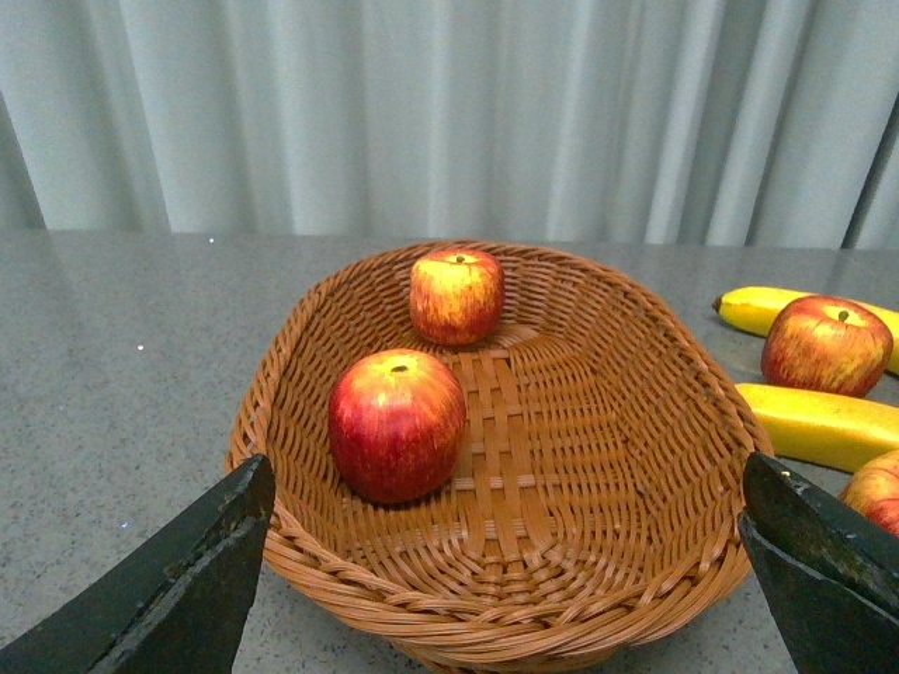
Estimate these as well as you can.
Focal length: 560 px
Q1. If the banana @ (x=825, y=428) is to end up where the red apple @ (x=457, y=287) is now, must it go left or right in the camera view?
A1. left

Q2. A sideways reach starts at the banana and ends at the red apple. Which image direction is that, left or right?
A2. left

